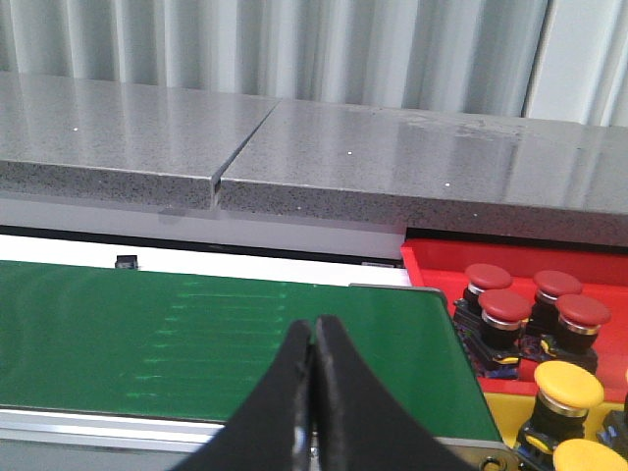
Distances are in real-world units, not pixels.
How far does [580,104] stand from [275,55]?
64.3 centimetres

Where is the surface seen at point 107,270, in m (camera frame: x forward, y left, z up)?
(0.384, 0.161, -0.037)

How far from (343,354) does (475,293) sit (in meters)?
0.344

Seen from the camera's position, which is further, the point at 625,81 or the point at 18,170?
the point at 625,81

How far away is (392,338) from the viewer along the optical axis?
33.2 centimetres

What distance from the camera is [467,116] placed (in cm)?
101.6

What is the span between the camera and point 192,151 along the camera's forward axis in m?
0.617

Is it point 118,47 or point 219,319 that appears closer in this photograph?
point 219,319

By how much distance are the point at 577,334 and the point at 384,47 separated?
2.545 ft

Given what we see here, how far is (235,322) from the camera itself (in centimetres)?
33.5

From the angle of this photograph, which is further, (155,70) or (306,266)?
(155,70)

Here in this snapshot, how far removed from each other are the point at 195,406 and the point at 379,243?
345mm

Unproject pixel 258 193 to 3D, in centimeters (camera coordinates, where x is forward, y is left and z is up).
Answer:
(53.4, 5.8, 3.4)

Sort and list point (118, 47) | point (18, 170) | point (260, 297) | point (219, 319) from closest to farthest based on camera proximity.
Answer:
point (219, 319) < point (260, 297) < point (18, 170) < point (118, 47)

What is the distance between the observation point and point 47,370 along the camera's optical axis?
279mm

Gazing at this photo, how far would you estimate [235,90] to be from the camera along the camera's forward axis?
3.289 ft

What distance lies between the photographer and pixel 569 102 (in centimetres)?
101.9

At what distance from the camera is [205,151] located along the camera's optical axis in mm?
621

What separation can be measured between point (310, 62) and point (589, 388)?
2.846 ft

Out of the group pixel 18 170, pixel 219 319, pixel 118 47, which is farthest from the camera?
pixel 118 47

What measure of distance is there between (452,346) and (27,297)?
0.973 ft

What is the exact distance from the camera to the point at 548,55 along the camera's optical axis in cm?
98.3

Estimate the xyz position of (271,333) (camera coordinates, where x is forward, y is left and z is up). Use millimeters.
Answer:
(326, 27, -74)
